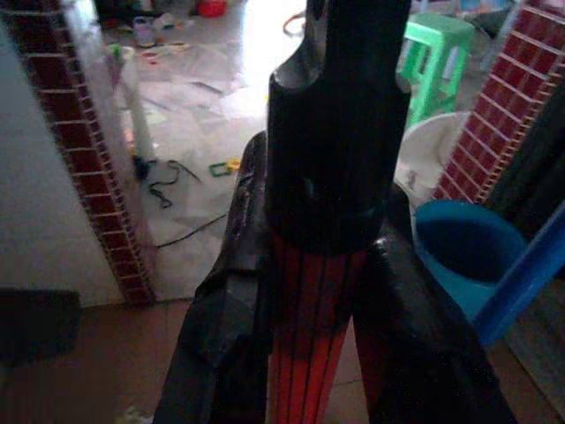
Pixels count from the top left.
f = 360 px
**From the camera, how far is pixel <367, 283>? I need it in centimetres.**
8 cm

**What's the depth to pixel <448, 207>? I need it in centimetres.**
93 cm

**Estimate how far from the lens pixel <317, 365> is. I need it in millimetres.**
95 mm

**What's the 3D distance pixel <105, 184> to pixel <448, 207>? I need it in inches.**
31 in

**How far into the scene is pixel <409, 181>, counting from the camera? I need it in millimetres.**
1303 mm

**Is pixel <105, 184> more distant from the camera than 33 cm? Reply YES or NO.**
YES

